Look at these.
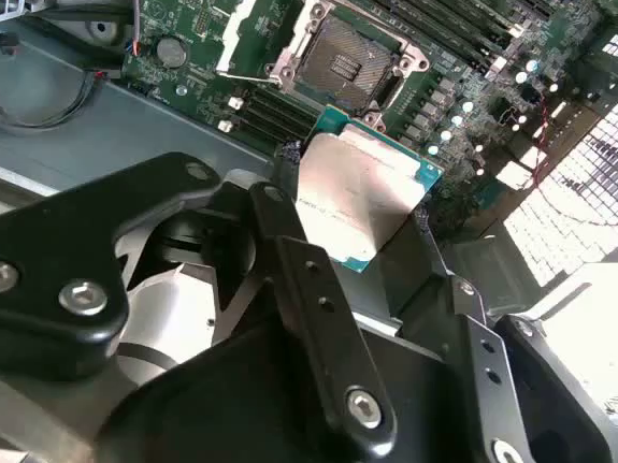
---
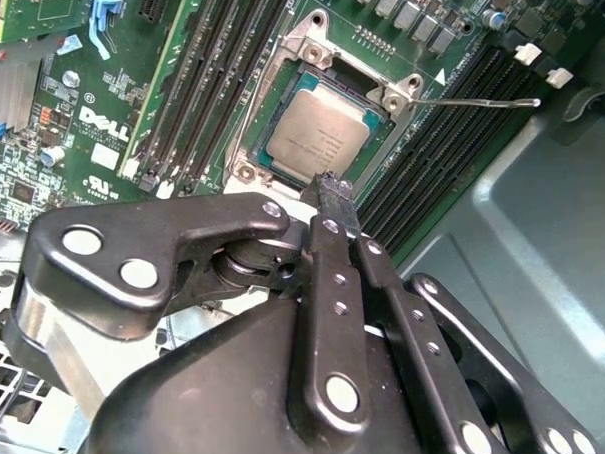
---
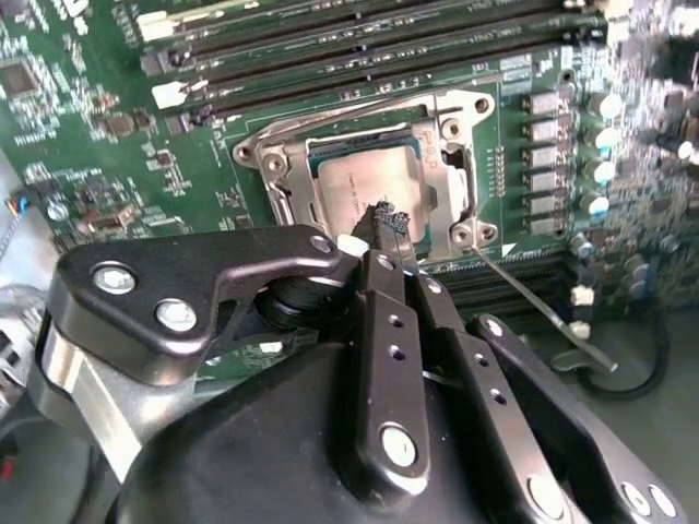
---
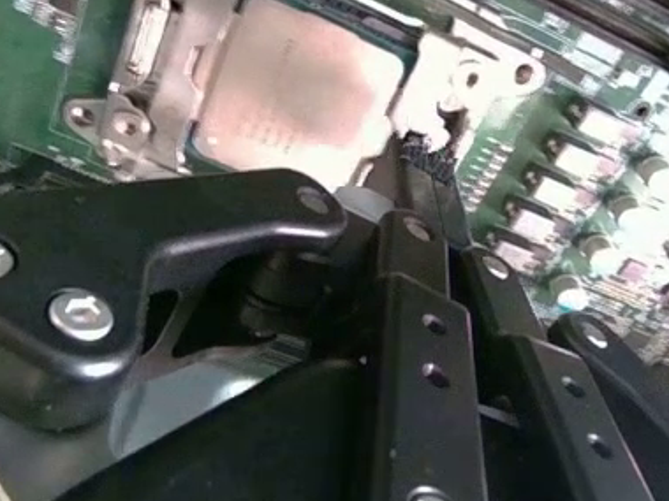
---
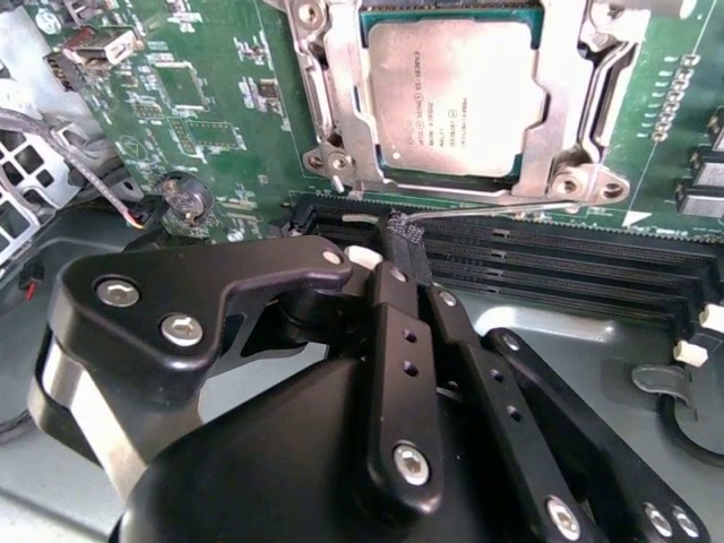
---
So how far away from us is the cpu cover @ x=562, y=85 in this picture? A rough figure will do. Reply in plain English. The cpu cover @ x=562, y=85 sits 105 mm from the camera.
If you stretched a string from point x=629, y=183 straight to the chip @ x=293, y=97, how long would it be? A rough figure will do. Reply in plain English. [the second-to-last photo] The segment joining point x=629, y=183 and the chip @ x=293, y=97 has a length of 90 mm.
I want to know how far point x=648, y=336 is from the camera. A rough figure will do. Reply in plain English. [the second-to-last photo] The range from the camera to point x=648, y=336 is 207 mm.
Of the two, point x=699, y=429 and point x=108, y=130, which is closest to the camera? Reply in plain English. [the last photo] Comparing point x=699, y=429 and point x=108, y=130, the smaller distance from the camera belongs to point x=699, y=429.
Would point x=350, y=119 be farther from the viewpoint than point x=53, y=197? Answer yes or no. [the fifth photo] No
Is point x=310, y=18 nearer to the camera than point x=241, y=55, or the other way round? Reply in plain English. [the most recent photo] Comparing point x=241, y=55 with point x=310, y=18, the nearer to the camera is point x=310, y=18.
